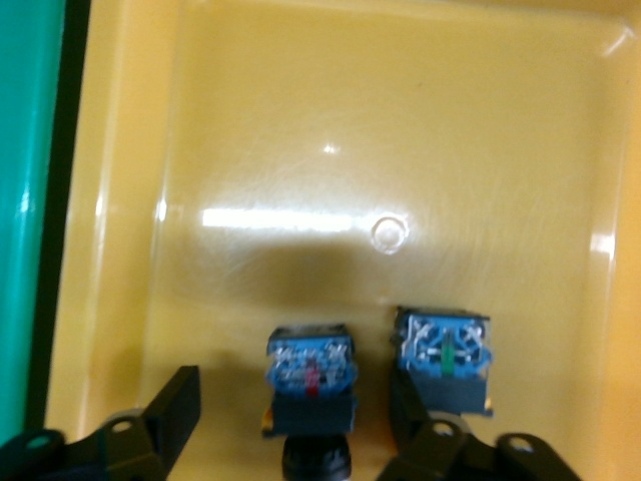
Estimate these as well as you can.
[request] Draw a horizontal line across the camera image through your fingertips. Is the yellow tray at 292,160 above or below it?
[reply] above
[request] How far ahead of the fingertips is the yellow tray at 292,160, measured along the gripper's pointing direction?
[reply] around 0.028 m
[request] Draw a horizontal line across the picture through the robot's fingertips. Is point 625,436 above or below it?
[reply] below
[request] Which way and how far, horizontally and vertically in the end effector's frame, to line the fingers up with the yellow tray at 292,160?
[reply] 0.003 m left, 0.095 m up
